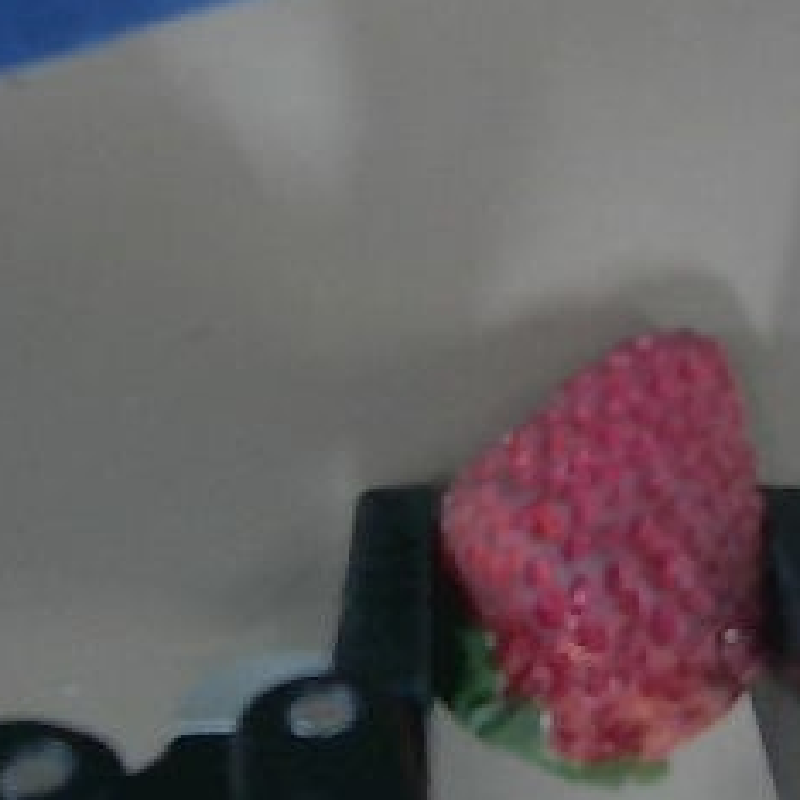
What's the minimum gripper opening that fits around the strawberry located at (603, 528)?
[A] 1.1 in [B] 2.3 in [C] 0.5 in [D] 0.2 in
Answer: [A] 1.1 in
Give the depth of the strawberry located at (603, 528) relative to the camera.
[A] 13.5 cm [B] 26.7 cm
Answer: [A] 13.5 cm
